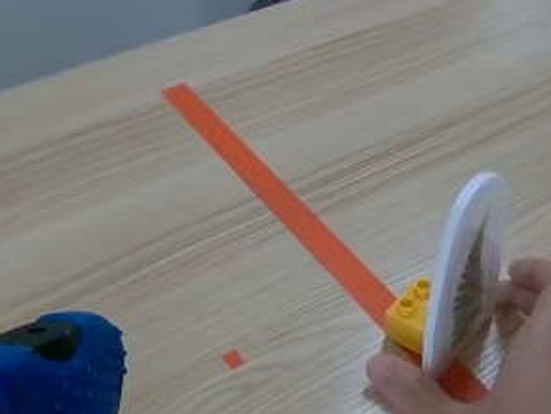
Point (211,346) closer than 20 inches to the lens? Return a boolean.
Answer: True
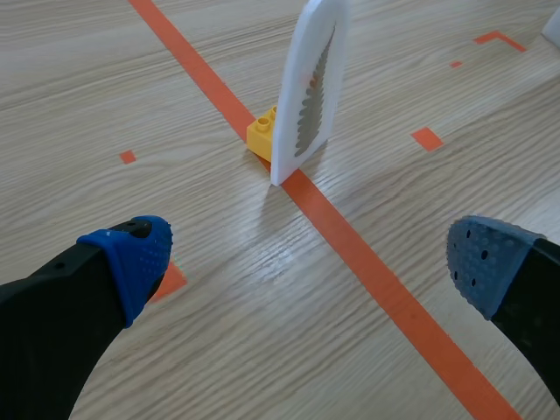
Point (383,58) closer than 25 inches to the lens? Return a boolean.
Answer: True
